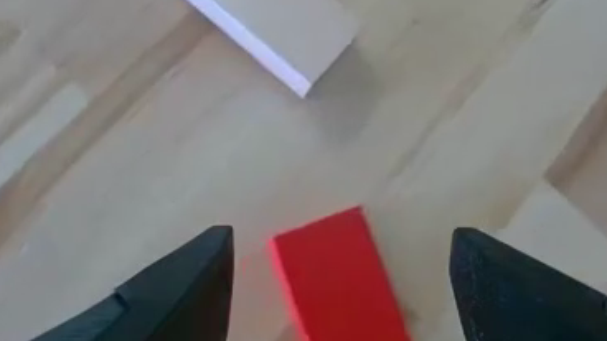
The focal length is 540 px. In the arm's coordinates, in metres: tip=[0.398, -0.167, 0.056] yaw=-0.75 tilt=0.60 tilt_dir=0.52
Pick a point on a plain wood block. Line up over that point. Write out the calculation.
Plain wood block: pixel (263, 0)
Spot straight below the gripper: (301, 263)
Error right in the image: about -0.013 m
Error up in the image: about 0.084 m
Image right, in the arm's axes = (cos(yaw), sin(yaw)) = (cos(-0.75), sin(-0.75)) = (0.732, -0.682)
Image up, in the arm's axes = (-sin(yaw), cos(yaw)) = (0.682, 0.732)
Move = error right * image right + error up * image up = -0.013 * (0.732, -0.682) + 0.084 * (0.682, 0.732) = (0.048, 0.070) m
Target = tip + move = (0.398, -0.167) + (0.048, 0.070) = (0.446, -0.097) m
Distance to move = sqrt(0.048^2 + 0.070^2) = 0.085 m
Lined up before the move (within 0.02 m)? 0.085 >= 0.02, so no
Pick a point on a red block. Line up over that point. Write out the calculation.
Red block: pixel (347, 318)
Spot straight below the gripper: (301, 263)
Error right in the image: about 0.014 m
Error up in the image: about -0.015 m
Image right, in the arm's axes = (cos(yaw), sin(yaw)) = (cos(-0.75), sin(-0.75)) = (0.732, -0.682)
Image up, in the arm's axes = (-sin(yaw), cos(yaw)) = (0.682, 0.732)
Move = error right * image right + error up * image up = 0.014 * (0.732, -0.682) + (-0.015) * (0.682, 0.732) = (0.000, -0.021) m
Target = tip + move = (0.398, -0.167) + (0.000, -0.021) = (0.398, -0.188) m
Distance to move = sqrt(0.000^2 + (-0.021)^2) = 0.021 m
Lined up before the move (within 0.02 m)? 0.021 >= 0.02, so no
